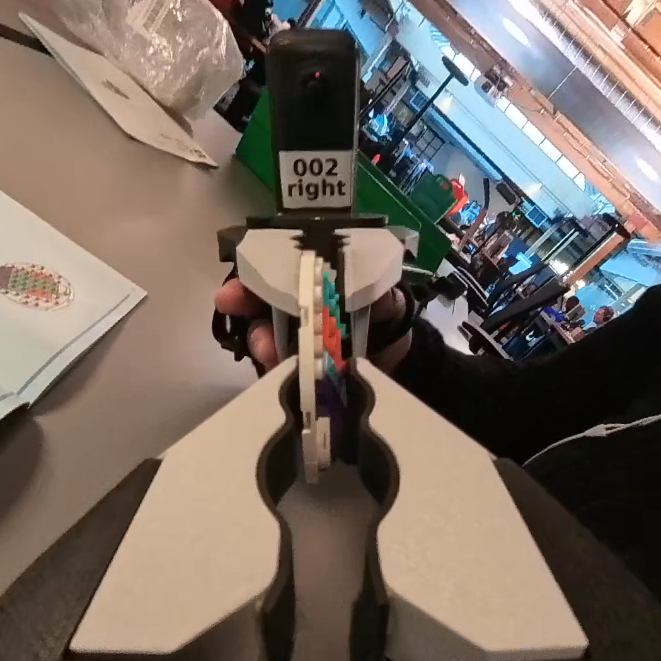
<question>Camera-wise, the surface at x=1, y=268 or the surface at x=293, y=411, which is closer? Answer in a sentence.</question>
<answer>The surface at x=293, y=411 is nearer.</answer>
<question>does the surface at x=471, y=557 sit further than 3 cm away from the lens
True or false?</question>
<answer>true</answer>
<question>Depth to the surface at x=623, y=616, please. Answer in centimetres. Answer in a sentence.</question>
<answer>That's 6.2 cm.</answer>
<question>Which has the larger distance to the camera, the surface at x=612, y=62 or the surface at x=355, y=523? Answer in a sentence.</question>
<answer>The more distant is the surface at x=612, y=62.</answer>
